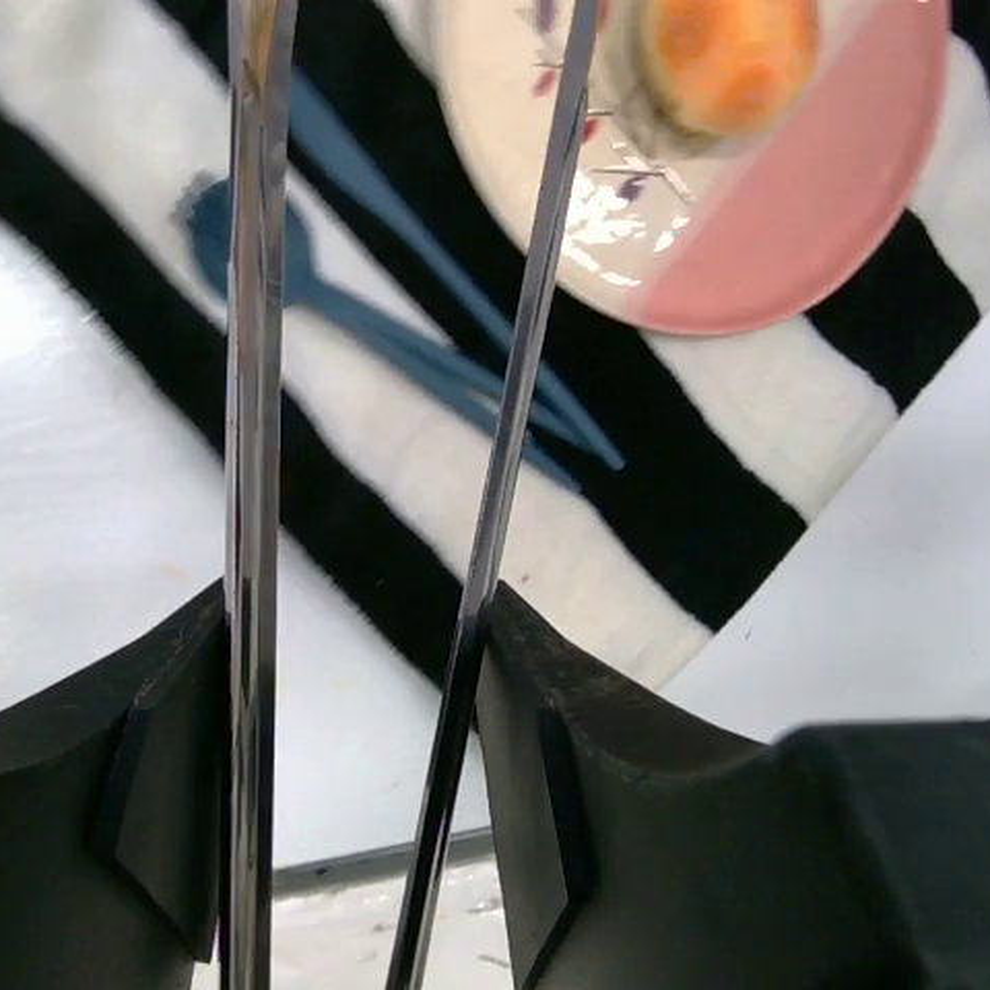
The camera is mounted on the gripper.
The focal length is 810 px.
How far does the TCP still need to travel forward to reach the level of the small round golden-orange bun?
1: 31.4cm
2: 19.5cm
2: 19.5cm
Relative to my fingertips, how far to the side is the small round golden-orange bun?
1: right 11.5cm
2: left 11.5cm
1: right 11.5cm
